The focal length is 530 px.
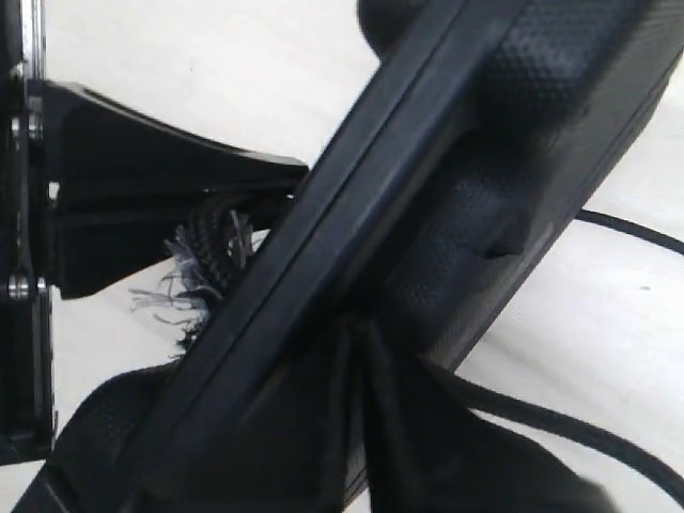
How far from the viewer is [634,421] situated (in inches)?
11.42

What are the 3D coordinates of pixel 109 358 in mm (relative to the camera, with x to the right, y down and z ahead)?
(-165, 88, 379)

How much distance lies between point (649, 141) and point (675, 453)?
0.556ft

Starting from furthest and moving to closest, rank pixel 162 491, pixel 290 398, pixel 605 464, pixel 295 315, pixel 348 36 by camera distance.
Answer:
1. pixel 348 36
2. pixel 605 464
3. pixel 295 315
4. pixel 290 398
5. pixel 162 491

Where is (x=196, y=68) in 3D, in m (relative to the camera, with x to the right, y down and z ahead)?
(-0.101, -0.117, 0.371)

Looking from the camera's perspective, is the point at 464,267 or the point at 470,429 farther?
the point at 464,267

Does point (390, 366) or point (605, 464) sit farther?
point (605, 464)

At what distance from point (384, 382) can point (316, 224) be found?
3.2 centimetres

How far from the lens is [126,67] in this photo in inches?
15.22

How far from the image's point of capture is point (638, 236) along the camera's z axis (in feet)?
0.961

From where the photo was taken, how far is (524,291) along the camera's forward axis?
1.009ft

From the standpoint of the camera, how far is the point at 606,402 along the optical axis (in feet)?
0.965

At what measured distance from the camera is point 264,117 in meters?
0.356

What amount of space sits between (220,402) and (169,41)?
1.105 ft

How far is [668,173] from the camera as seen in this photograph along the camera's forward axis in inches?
11.46

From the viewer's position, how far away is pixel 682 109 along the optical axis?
0.291m

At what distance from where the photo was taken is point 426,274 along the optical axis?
0.121 meters

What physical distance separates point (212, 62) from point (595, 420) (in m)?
0.329

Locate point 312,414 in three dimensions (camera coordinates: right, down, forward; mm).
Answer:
(-4, 26, 76)

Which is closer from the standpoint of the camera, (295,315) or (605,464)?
(295,315)

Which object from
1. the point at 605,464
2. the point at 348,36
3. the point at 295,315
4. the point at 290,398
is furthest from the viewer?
the point at 348,36

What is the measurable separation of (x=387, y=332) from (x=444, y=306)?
0.071ft
